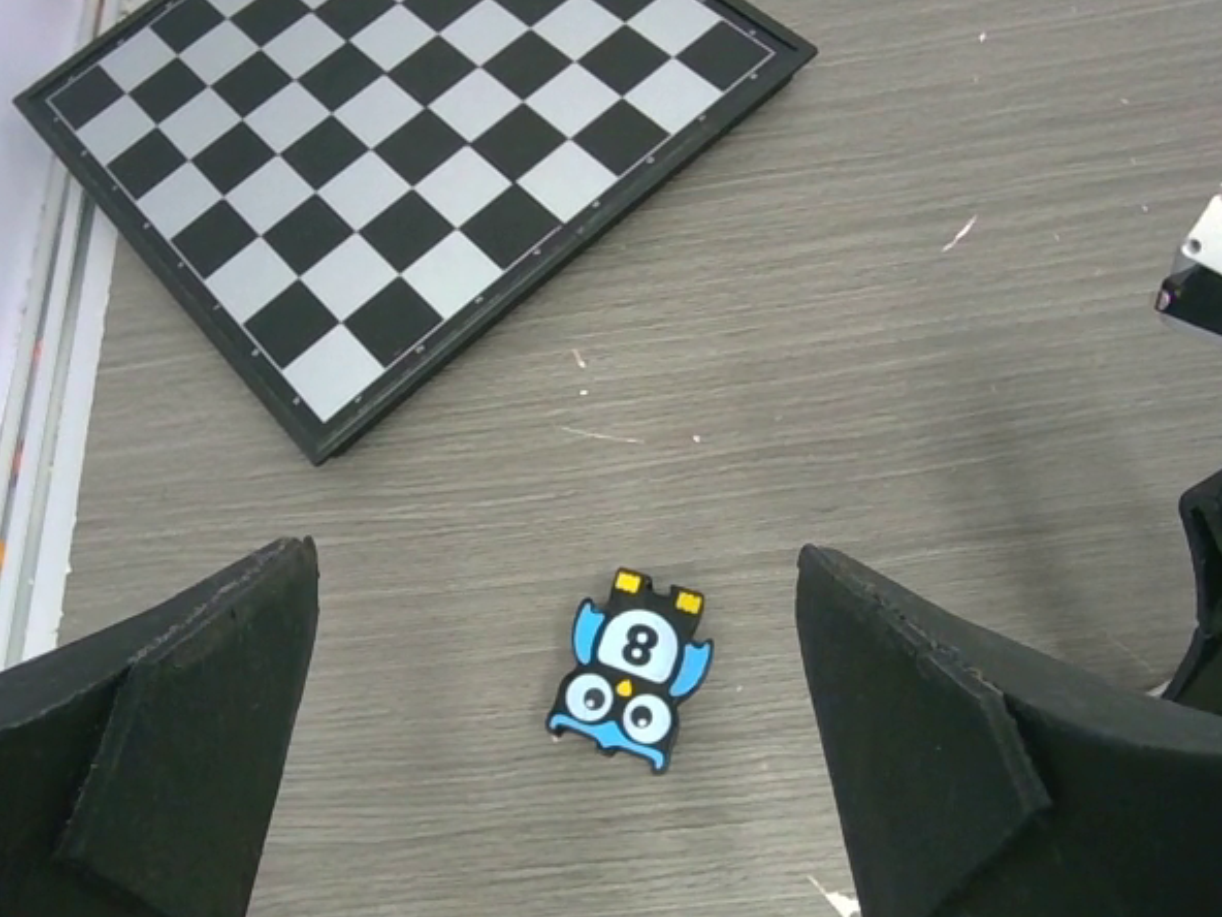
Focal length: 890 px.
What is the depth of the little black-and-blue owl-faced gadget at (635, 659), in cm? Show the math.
Physical size ≈ 6.3 cm
Edges: (602, 750), (661, 591)
Apparent size = √((661 - 602)² + (750 - 591)²) = 170 px
Distance from the camera = focal length · physical size / apparent size = 890 · 6.3 / 170 = 33.0 cm
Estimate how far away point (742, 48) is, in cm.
44.4
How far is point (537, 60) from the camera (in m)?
0.456
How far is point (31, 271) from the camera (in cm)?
50.7
